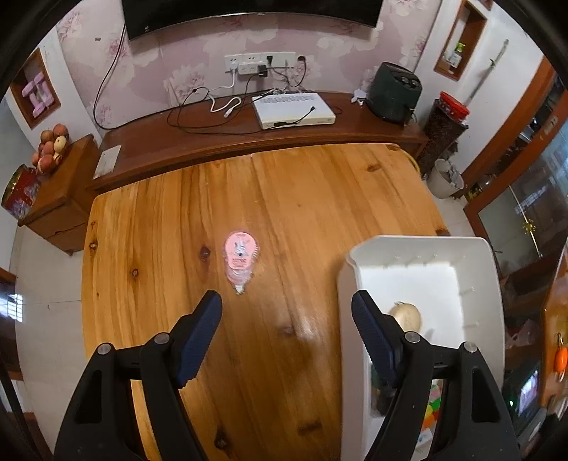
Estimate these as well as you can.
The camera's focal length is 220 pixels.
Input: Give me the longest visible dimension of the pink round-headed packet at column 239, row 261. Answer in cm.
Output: 6.7 centimeters.
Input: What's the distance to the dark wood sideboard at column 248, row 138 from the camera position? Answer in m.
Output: 0.779 meters.
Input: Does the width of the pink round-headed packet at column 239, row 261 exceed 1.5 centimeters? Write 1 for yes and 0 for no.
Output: 1
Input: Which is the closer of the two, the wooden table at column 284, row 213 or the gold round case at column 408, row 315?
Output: The gold round case.
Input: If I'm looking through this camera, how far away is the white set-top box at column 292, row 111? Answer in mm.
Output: 815 millimeters.
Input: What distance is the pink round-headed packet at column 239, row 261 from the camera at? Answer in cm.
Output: 26.1 centimeters.
